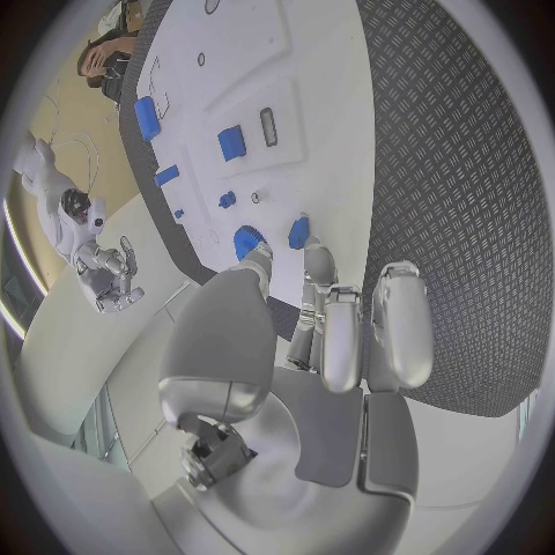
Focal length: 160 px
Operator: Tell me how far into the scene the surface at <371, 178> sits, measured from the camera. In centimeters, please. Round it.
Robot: about 9 cm
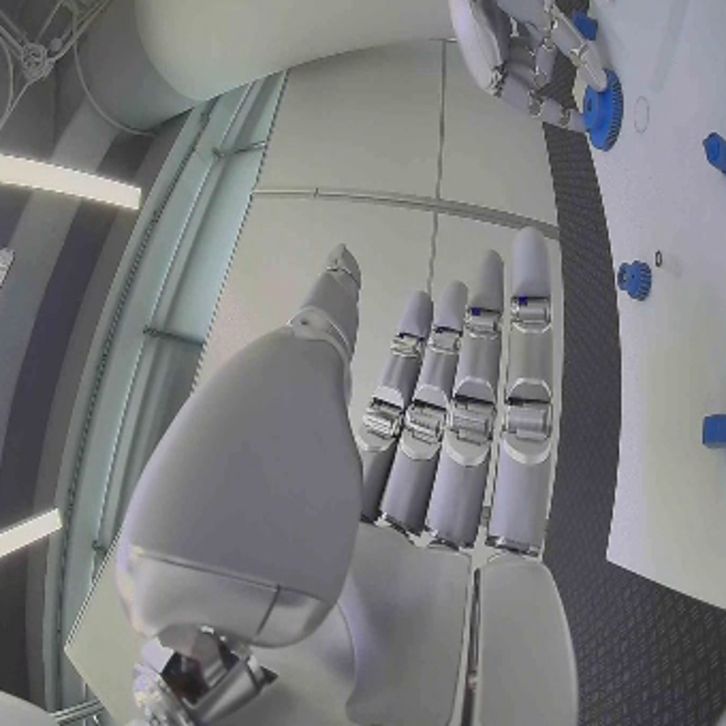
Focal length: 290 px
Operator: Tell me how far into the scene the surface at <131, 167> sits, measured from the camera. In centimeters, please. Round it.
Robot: about 118 cm
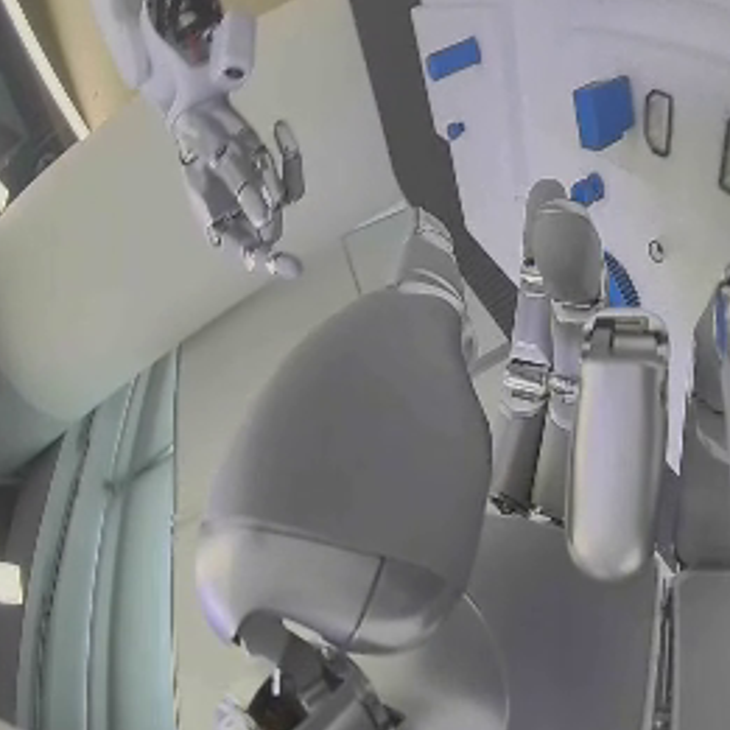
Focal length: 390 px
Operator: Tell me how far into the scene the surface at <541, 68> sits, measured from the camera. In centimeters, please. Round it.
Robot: about 16 cm
